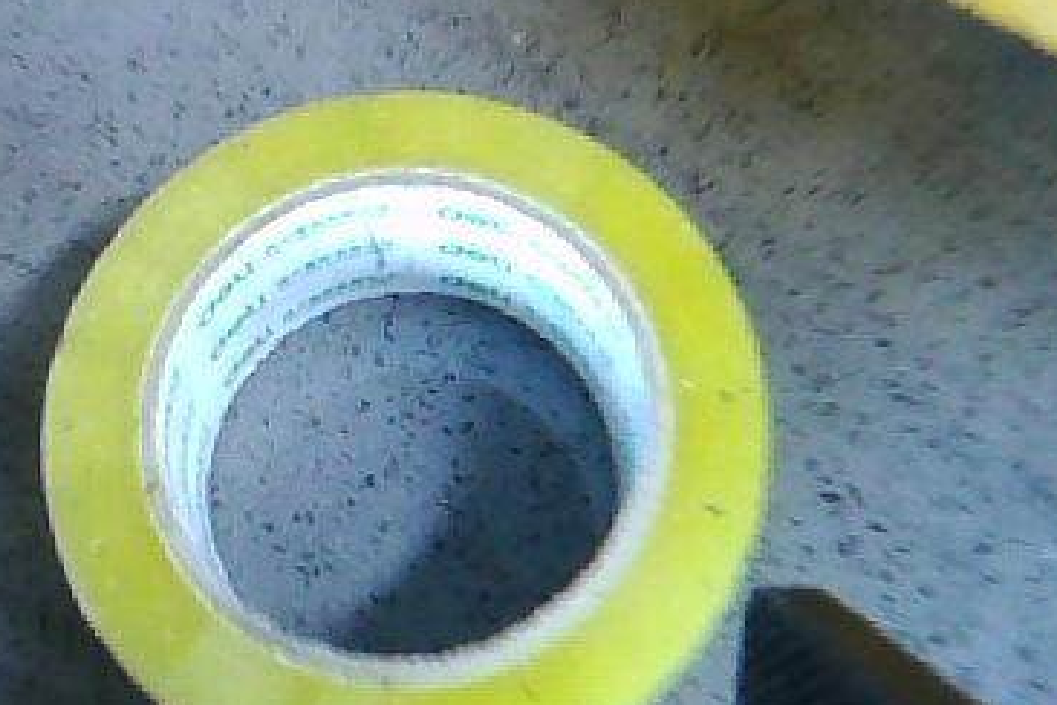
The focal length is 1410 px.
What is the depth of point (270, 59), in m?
0.295
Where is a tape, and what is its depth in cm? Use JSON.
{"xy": [359, 197], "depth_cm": 23.7}
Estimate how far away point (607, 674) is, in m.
0.204
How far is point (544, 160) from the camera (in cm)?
23.5
